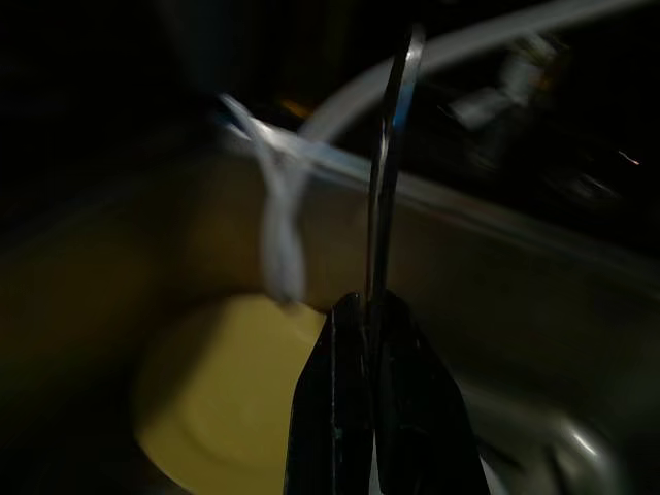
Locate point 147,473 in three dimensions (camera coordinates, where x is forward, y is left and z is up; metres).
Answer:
(0.293, 0.131, -0.169)

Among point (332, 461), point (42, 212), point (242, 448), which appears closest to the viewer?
point (332, 461)

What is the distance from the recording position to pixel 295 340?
0.405m

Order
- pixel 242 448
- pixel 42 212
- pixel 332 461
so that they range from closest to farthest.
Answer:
pixel 332 461 < pixel 42 212 < pixel 242 448

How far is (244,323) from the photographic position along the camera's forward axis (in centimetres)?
40.7

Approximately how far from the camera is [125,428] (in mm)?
315

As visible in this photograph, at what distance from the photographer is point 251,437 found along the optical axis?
0.330 meters

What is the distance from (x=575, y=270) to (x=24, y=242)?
0.382 meters

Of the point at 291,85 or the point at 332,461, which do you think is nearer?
the point at 332,461

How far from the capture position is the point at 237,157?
1.159ft

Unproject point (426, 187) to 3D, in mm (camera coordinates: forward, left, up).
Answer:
(349, -80, 43)

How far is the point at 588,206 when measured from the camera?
360mm

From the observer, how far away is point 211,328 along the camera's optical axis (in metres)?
0.396

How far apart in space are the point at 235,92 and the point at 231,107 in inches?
0.92

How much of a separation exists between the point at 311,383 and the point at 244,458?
0.288 m

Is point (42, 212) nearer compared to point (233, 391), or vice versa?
point (42, 212)

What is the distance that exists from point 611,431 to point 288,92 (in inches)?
16.80

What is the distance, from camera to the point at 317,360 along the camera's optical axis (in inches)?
3.14

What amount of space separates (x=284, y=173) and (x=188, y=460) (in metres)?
0.237

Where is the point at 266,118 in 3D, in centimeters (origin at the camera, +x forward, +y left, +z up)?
(36.6, 5.7, 10.6)

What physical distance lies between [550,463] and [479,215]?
0.245m

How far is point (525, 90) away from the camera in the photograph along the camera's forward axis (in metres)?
0.323
